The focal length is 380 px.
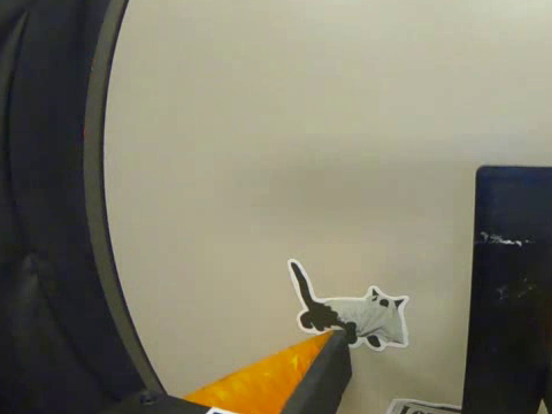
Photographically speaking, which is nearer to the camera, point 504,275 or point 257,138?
point 504,275

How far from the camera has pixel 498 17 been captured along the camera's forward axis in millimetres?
110

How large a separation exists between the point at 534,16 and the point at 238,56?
0.13 metres

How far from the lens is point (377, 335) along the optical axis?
0.15 m

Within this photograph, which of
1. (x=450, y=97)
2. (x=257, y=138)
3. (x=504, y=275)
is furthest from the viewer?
(x=257, y=138)

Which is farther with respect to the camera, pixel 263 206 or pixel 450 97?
pixel 263 206

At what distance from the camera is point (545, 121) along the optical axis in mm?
110

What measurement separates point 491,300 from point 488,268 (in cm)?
1.3

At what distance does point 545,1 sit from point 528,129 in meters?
0.07

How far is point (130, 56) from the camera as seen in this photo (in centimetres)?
19.2

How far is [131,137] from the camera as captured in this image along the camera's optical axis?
0.20 m

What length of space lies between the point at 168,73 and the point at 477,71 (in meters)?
0.15

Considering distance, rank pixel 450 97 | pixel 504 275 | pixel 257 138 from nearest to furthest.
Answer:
pixel 504 275, pixel 450 97, pixel 257 138

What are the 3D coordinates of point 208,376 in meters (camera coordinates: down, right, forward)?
(0.114, -0.052, 0.203)

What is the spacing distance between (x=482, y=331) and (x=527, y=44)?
12.8cm

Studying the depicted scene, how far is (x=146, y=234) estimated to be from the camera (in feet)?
0.65

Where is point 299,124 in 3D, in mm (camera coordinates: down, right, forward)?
(-38, 9, 151)

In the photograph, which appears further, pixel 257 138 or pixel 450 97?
pixel 257 138

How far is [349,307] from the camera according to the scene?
0.511 ft

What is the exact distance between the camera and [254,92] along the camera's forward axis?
15.8cm

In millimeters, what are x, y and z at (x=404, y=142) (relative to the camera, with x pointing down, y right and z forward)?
(-29, 49, 134)

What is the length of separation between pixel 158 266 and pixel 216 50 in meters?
0.13

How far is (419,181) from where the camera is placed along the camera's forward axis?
134 millimetres
